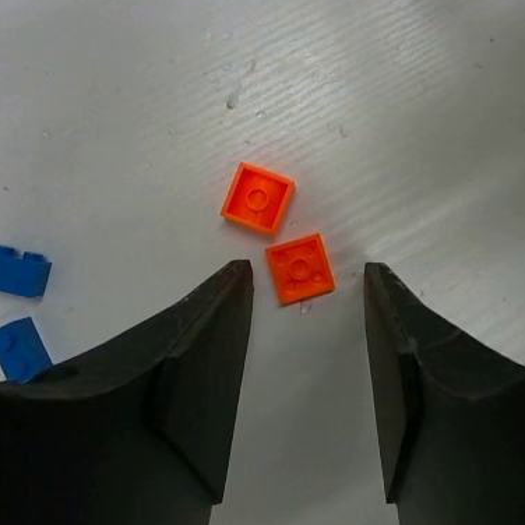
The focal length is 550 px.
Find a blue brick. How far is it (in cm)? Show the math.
Position in the image: (13, 272)
Edges: (8, 292), (17, 251)
Apparent size = √((17 − 8)² + (292 − 251)²) = 42 px
Real size ≈ 1.1 cm
Distance from the camera = focal length × real size / apparent size = 550 × 1.1 / 42 = 14.4 cm
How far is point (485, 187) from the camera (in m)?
0.160
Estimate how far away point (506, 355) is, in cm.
15.8
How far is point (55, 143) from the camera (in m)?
0.154
